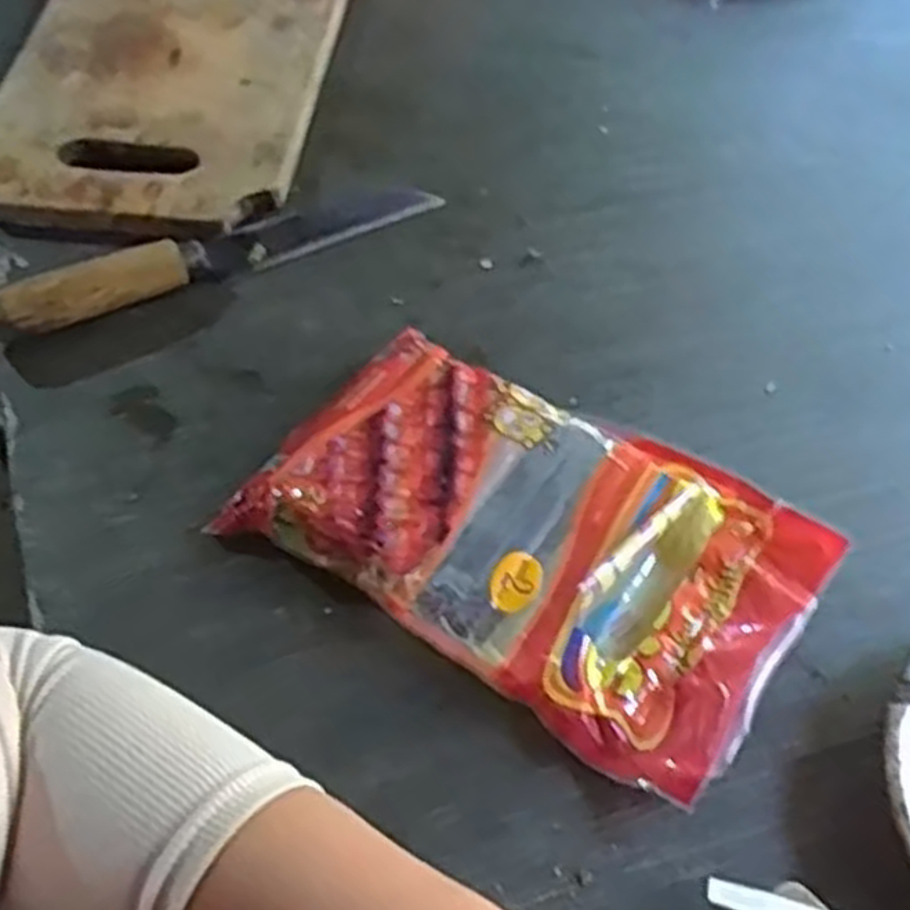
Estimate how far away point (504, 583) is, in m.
0.428
